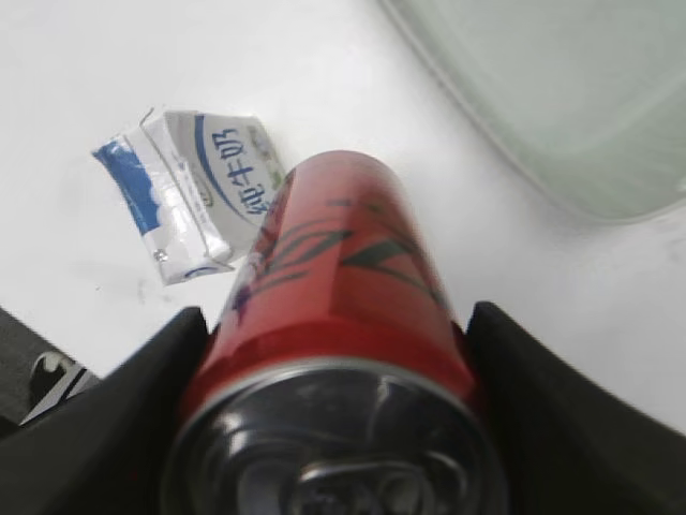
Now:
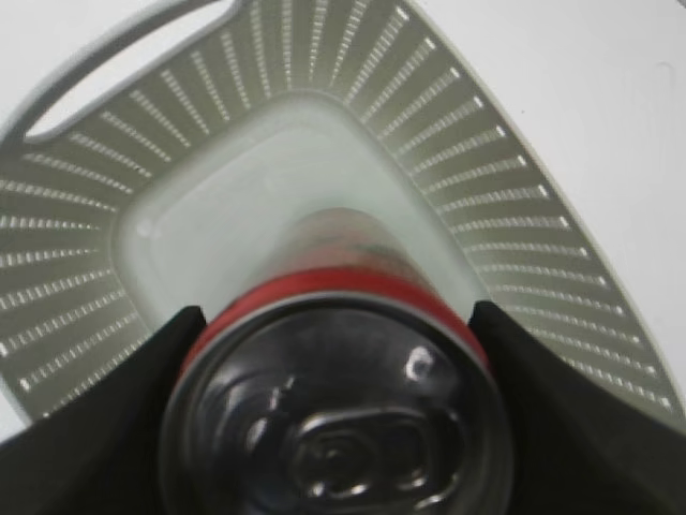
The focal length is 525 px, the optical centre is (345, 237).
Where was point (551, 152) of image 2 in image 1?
out of view
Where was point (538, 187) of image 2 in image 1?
out of view
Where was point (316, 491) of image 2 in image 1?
out of view
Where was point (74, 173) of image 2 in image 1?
out of view
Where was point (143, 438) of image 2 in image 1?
on the gripper
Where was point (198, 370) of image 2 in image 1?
on the gripper
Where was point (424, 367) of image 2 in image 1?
moved
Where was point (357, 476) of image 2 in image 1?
moved
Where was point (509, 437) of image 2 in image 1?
on the gripper
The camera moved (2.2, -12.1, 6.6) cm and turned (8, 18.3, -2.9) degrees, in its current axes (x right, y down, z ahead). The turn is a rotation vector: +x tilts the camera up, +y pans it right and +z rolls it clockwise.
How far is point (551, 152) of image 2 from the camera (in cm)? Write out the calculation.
Same point in image 1: out of view, so can't triangulate
Depth by eye: about 24.9 cm
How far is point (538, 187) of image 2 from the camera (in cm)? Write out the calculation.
Same point in image 1: out of view, so can't triangulate
Depth by eye: about 16.8 cm
